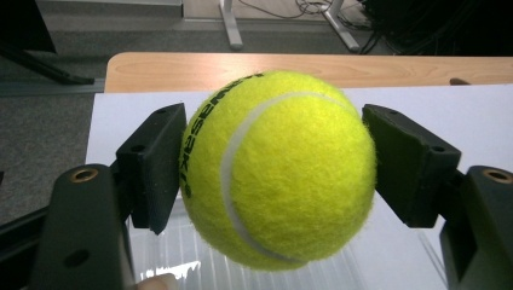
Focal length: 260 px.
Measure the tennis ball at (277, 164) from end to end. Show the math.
Physical size ~ 5.4 cm
Edges: (277, 71), (277, 270)
Size in the image = 270 - 71 = 199 px
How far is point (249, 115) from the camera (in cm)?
6.2
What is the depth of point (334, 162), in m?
0.063
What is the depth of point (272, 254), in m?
0.065
